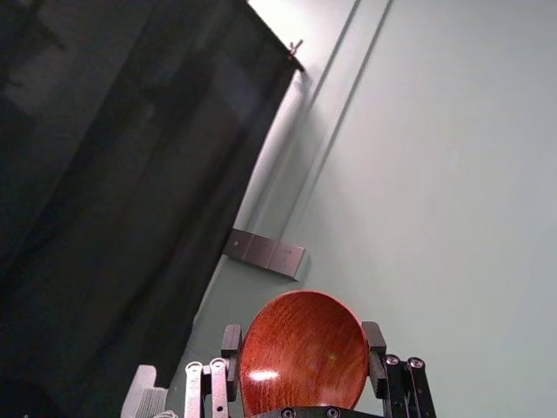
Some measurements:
I want to know how far the surface at (358, 84) is from the camera.
[A] 31.0 inches
[B] 44.2 inches
B
Along the viewing direction, how far away is the surface at (308, 248)?
[A] 37.7 inches
[B] 20.6 inches
A
What's the range from the camera to the surface at (25, 106)?
[A] 26.7 inches
[B] 95.0 inches
[C] 179.0 inches
[D] 50.4 inches
A
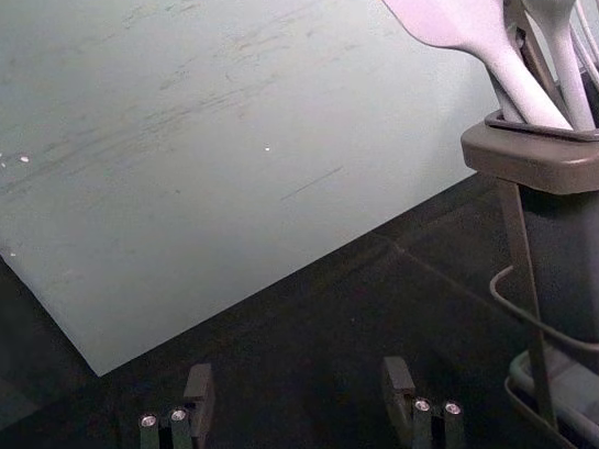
I want to know how far the surface at (521, 137) is from the camera.
[A] 6.0 inches
[B] 3.9 inches
A
Along the viewing direction, how far away is the surface at (131, 264)?
[A] 26.1 inches
[B] 12.7 inches
A
What's the range from the camera to the surface at (134, 325)?
[A] 27.5 inches
[B] 59.3 inches
[C] 40.4 inches
A
